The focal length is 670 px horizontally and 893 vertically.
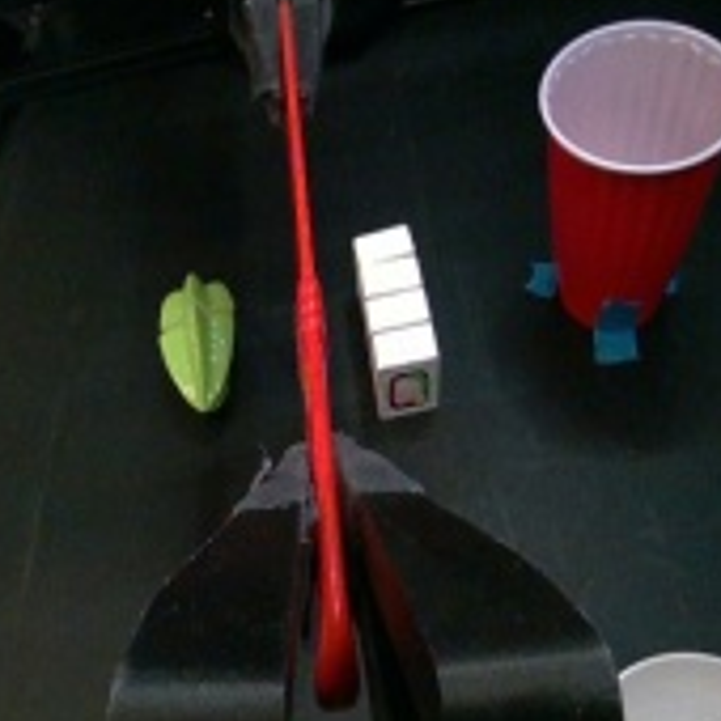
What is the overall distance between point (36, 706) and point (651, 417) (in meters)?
0.378

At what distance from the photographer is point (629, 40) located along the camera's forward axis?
410 mm

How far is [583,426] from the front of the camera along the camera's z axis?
418 mm

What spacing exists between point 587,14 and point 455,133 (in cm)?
18.8

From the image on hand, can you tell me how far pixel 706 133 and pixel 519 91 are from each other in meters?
0.234

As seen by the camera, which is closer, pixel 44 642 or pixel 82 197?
pixel 44 642

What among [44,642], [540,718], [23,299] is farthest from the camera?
[23,299]

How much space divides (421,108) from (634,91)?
0.223 metres

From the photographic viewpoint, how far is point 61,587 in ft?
1.240

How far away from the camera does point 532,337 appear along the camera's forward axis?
0.456 metres

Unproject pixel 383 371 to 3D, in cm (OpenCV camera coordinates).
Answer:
(1.3, 0.5, 40.1)

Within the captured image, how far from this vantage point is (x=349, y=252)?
0.513 meters

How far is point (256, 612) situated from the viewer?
8.3cm

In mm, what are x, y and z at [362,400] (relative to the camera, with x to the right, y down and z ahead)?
(1, 20, 436)

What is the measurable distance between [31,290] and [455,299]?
33.9cm

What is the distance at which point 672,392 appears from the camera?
42.7 centimetres

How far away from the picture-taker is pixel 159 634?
0.078 m

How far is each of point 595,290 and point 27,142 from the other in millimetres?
538

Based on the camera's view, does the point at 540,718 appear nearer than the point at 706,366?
Yes

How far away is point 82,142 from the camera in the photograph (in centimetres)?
63.2

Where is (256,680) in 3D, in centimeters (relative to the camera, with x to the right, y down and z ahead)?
(-1.1, 2.6, 7.1)

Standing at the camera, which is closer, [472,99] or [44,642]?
[44,642]

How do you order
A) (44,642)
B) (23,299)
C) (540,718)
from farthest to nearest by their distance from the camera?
(23,299)
(44,642)
(540,718)
